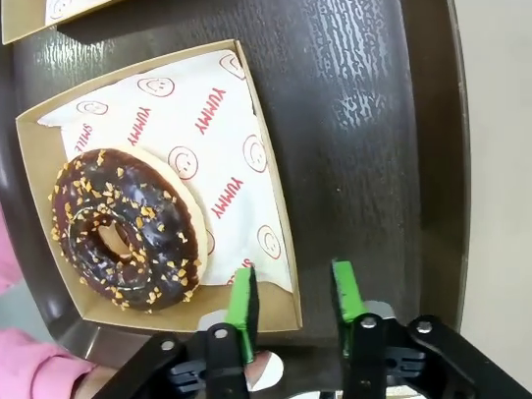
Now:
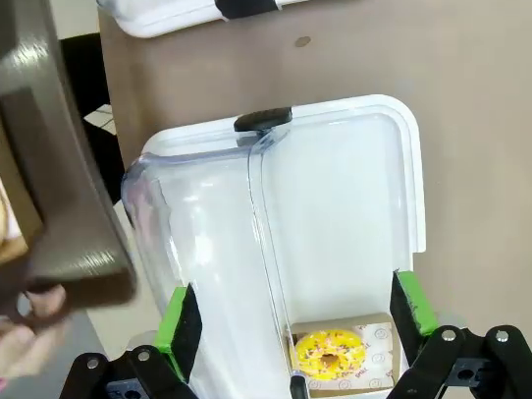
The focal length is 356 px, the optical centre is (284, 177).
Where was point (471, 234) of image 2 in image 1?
[506, 243]
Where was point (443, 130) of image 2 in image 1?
[483, 135]
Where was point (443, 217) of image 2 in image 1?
[479, 225]
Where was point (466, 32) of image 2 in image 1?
[508, 34]
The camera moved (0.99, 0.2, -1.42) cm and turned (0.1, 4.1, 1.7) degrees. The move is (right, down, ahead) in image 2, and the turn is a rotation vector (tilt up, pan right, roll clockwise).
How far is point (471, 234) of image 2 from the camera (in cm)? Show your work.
In image 1: (506, 243)
Lens distortion: too large to triangulate
Depth ~ 39.4 cm
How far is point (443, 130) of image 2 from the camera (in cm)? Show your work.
In image 1: (483, 135)
Lens distortion: too large to triangulate
Depth ~ 36.7 cm
